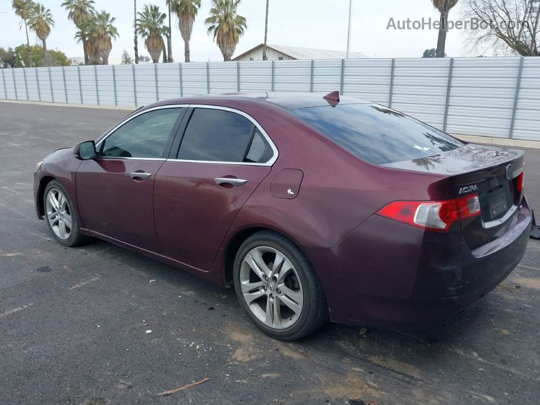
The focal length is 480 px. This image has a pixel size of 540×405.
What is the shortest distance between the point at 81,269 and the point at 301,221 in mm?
2642

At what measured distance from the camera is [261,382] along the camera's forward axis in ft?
9.35

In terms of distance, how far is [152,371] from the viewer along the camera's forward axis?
116 inches

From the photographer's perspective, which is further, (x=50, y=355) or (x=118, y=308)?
(x=118, y=308)

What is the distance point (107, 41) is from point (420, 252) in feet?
181

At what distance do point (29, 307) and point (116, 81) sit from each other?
3175 cm

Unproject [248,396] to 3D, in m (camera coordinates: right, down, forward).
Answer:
(-0.13, 1.12, 2.72)

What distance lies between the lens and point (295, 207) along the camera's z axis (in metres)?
3.01

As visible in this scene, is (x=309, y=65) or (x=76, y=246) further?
(x=309, y=65)

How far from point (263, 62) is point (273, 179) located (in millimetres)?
21870

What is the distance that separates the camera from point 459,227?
8.89 ft

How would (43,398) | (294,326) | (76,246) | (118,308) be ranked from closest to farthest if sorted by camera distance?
(43,398)
(294,326)
(118,308)
(76,246)

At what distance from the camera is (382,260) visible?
8.87 ft

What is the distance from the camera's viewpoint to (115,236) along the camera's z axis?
4.47 metres

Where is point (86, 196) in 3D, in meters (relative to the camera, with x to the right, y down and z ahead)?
(-1.80, -0.06, 4.65)

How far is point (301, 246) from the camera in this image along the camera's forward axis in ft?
9.73

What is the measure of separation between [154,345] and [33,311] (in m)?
1.19

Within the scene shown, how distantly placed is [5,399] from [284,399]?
5.23ft

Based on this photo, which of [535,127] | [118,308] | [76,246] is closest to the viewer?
[118,308]

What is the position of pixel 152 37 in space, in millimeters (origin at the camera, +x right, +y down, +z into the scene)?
(-11780, -16491, 47577)

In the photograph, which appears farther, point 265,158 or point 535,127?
point 535,127

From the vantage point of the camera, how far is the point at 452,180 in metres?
2.69

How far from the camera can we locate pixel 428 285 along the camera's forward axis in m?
2.67
